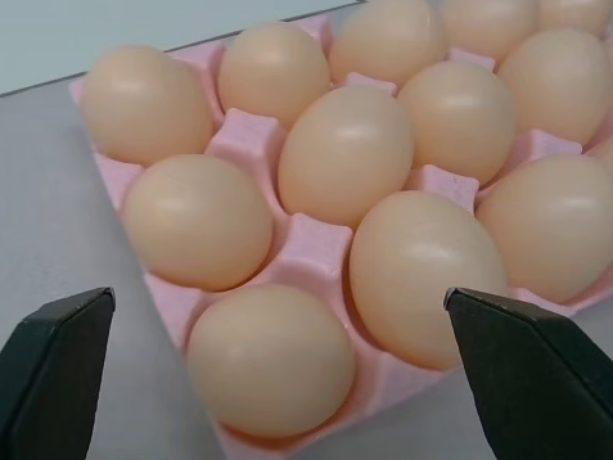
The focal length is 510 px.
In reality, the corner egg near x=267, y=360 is 4.1 centimetres wide.
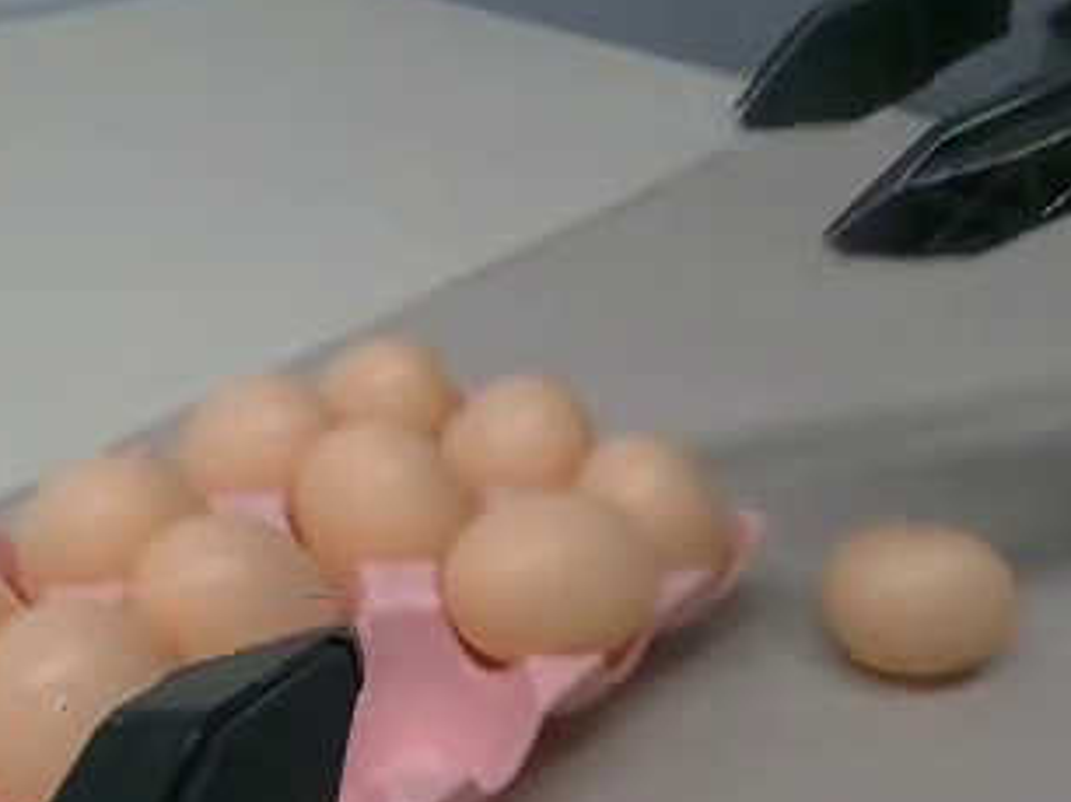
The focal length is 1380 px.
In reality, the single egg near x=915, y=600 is 4.8 centimetres wide.
